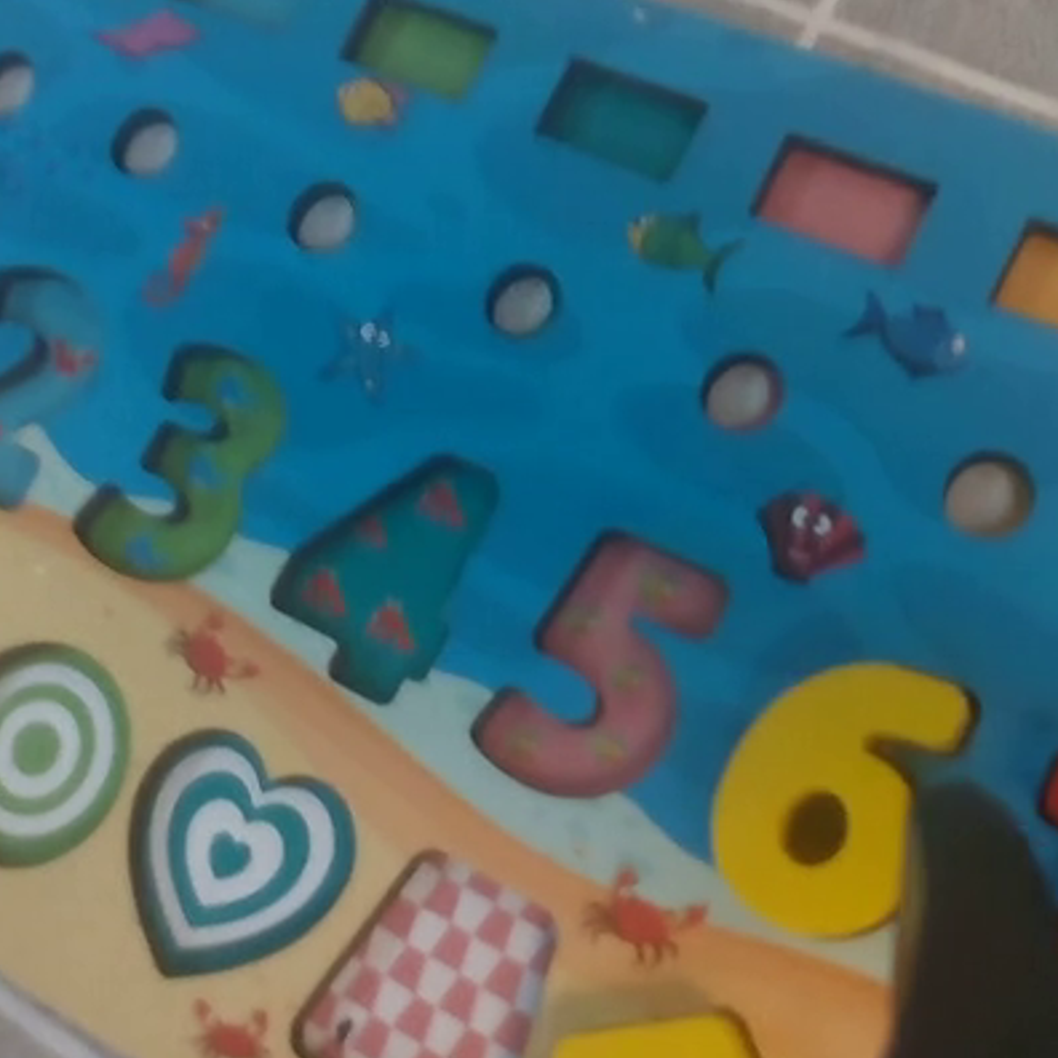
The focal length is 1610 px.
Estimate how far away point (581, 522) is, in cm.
24.1
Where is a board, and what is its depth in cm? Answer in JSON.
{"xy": [450, 436], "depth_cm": 25.0}
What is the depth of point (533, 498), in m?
0.24
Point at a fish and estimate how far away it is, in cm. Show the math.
Pixel: (663, 241)
Edge pixels: (633, 220), (725, 263)
Size in pixels = sqrt((725 - 633)**2 + (263 - 220)**2) = 102 px
Physical size ~ 1.6 cm
Distance = focal length * physical size / size in pixels = 1610 * 1.6 / 102 = 25.3 cm
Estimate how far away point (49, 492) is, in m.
0.27
